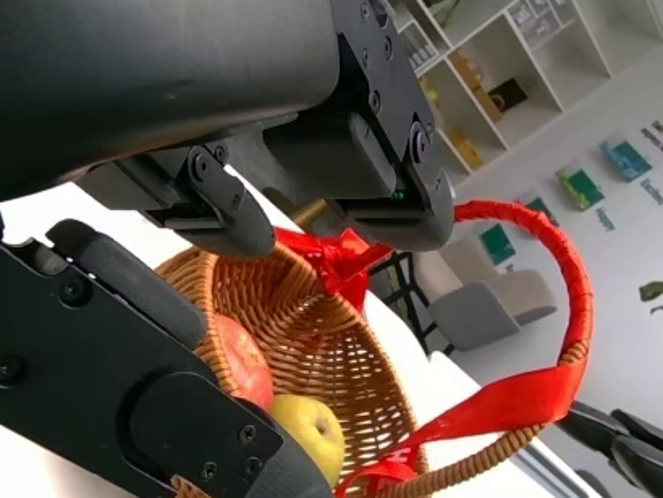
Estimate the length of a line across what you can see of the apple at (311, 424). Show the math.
True span ≈ 4.3 cm
Opposite edges: (287, 395), (342, 461)
Span in the image = √((342 - 287)² + (461 - 395)²) = 86 px
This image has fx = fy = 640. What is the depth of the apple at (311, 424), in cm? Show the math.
Depth = focal length · true span / span in the image = 640 · 4.3 / 86 = 32.0 cm
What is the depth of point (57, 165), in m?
0.067
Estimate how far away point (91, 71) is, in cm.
6.3
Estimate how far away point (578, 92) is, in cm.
377.7
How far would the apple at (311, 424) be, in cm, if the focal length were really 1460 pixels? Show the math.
Depth = focal length · true span / span in the image = 1460 · 4.3 / 86 = 73.0 cm
